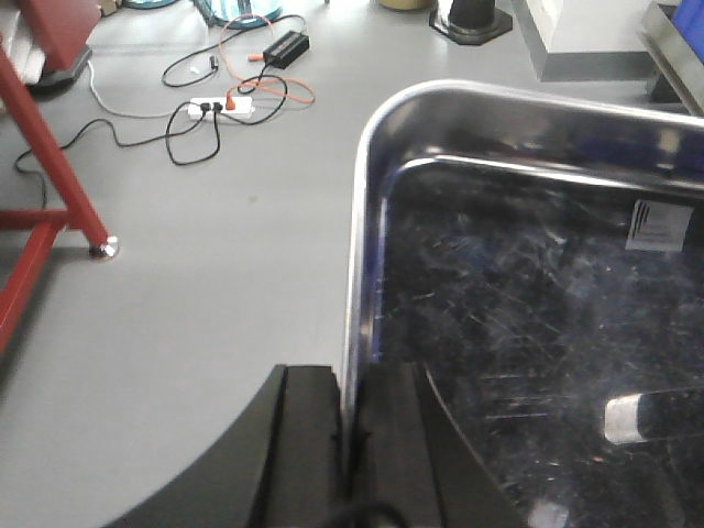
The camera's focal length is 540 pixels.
Estimate depth: pixel (287, 99).
A: 1.18 m
B: 1.95 m
B
Find the distance between pixel (157, 191) and pixel (117, 337).
A: 0.36 m
B: 0.25 m
C: 0.51 m
C
Based on this photo, what's the distance between pixel (155, 371) and the floor located at (220, 286)?
A: 1.18 m
B: 0.56 m
C: 2.48 m
D: 0.27 m
D
Judging by depth only, is the floor located at (220, 286) nearer to the viewer than pixel (157, 191)?
A: Yes
B: No
A
Estimate the distance between the camera and pixel (117, 337).
A: 1.89 m
B: 1.33 m
C: 2.68 m
B
Camera-wise, pixel (188, 151) or pixel (638, 418), which is closer?
A: pixel (638, 418)
B: pixel (188, 151)
A
